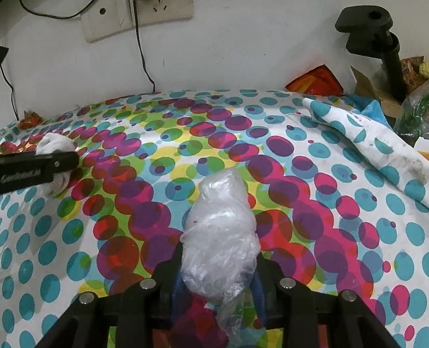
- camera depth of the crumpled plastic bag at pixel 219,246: 8.7 centimeters
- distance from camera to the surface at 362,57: 22.7 centimeters
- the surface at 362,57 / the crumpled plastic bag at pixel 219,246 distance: 35.1 centimeters
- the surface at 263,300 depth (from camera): 6.5 centimeters
